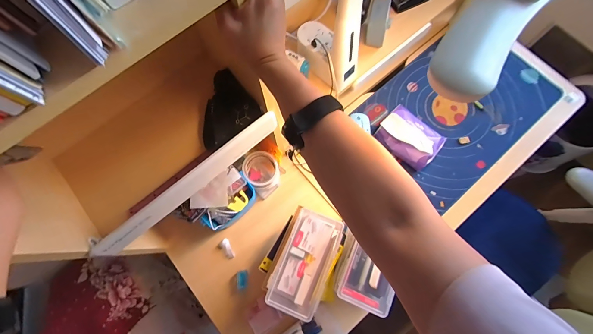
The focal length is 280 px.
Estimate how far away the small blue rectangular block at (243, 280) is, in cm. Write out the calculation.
Edges: (242, 270), (242, 290)
Real size: about 5.0 cm
Size in pixels = 290 - 270 = 20 px
Distance from the camera = focal length * real size / size in pixels = 280 * 5.0 / 20 = 70.0 cm
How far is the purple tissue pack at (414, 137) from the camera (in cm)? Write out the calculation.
Edges: (383, 119), (434, 157)
Real size: about 16.8 cm
Size in pixels = sqrt((434 - 383)^2 + (157 - 119)^2) = 64 px
Distance from the camera = focal length * real size / size in pixels = 280 * 16.8 / 64 = 73.5 cm
